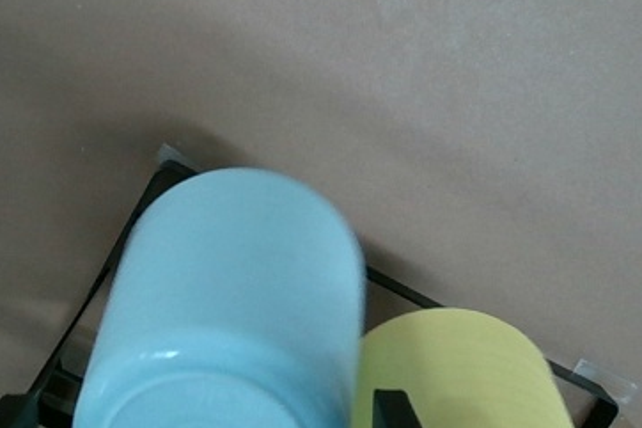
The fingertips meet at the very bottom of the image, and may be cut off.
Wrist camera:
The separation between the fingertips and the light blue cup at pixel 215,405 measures 0.8 in.
